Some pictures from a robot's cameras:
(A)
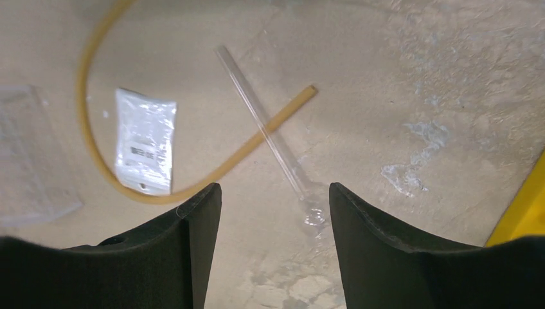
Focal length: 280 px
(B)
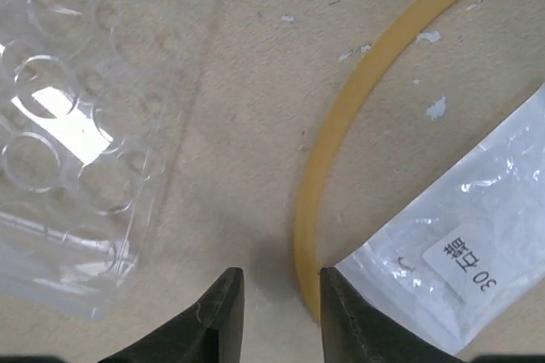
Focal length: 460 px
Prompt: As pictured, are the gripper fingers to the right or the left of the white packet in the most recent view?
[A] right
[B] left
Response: B

